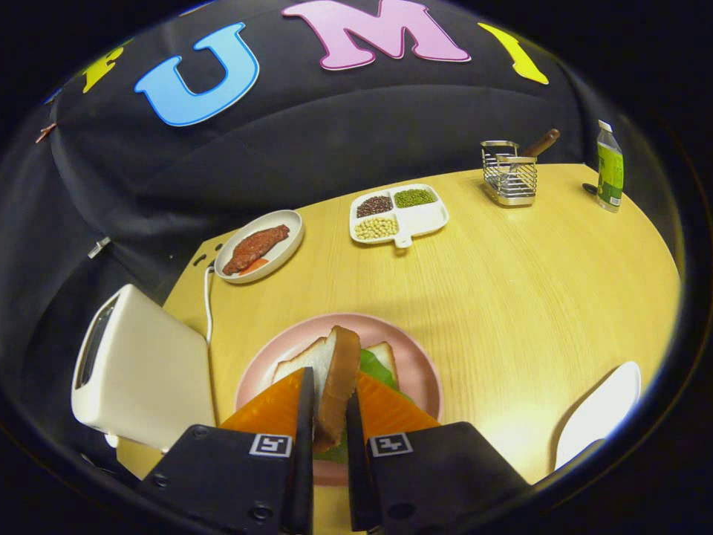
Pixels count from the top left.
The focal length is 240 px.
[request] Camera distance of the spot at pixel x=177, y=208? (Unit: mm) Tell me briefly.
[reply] Depth: 554 millimeters.
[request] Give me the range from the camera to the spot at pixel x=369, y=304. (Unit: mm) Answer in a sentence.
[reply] I'd estimate 281 millimeters.
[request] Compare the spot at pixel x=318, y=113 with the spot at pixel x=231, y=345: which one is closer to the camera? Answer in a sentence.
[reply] Pretty sure it's the spot at pixel x=231, y=345.
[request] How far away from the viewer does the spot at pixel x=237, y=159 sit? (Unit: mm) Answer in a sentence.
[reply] Its depth is about 465 millimeters.
